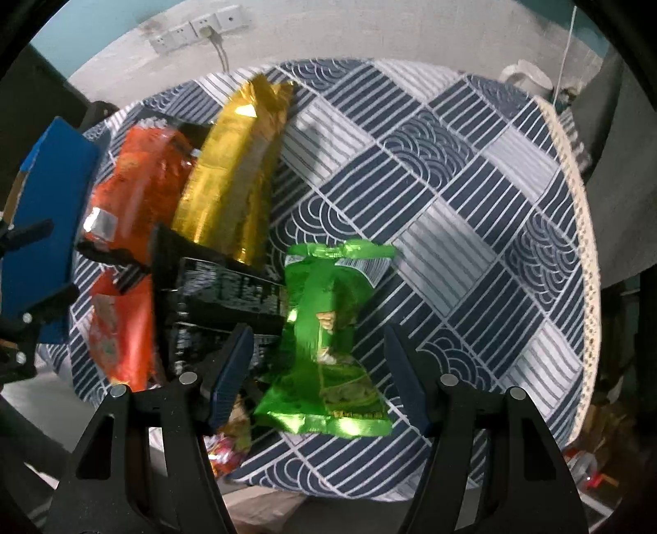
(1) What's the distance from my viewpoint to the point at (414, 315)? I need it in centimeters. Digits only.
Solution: 17.7
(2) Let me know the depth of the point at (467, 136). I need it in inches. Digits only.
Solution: 7.6
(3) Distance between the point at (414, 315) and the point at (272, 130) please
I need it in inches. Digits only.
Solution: 6.9
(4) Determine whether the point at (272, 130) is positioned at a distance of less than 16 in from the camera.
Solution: Yep
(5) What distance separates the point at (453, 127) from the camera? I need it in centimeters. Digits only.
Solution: 19.6
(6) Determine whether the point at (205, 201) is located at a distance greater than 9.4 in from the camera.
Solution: Nope
